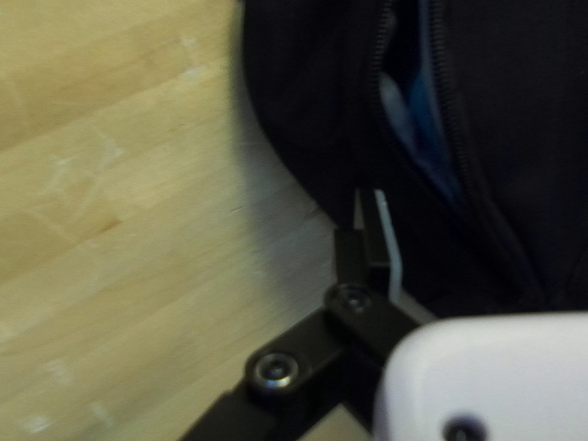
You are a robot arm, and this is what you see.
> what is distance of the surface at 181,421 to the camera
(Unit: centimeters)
Roughly 32.0 centimeters from the viewpoint.
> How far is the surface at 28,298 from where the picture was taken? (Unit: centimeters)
25.3 centimeters or so.
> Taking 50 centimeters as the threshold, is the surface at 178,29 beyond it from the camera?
No.
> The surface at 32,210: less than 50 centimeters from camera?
Yes.
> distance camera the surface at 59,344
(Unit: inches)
The depth is 10.6 inches.
